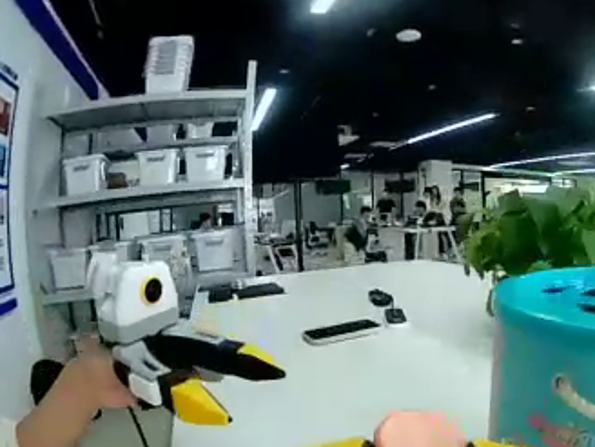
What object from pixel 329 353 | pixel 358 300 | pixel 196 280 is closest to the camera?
pixel 329 353

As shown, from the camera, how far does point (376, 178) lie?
642.1 cm

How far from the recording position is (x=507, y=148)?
17.142ft

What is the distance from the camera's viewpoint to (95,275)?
0.319 m

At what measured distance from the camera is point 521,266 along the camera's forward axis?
546 mm

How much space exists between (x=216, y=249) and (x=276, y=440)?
2.145m

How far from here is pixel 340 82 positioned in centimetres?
446.4

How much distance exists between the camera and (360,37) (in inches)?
131.75

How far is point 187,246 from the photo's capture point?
243.6 centimetres

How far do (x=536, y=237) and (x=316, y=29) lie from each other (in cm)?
329.5

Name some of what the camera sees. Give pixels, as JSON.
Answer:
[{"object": "white table", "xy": [287, 387]}]

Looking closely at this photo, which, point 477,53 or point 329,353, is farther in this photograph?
point 477,53

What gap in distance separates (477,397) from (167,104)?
2427 millimetres

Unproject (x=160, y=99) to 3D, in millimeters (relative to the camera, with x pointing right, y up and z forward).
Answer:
(-899, 781, 2215)

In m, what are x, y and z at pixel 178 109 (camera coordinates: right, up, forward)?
(-0.859, 0.785, 2.490)

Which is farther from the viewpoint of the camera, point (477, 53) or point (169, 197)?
point (477, 53)

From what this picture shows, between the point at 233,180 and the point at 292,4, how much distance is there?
1694 mm

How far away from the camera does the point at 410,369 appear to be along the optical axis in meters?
0.560
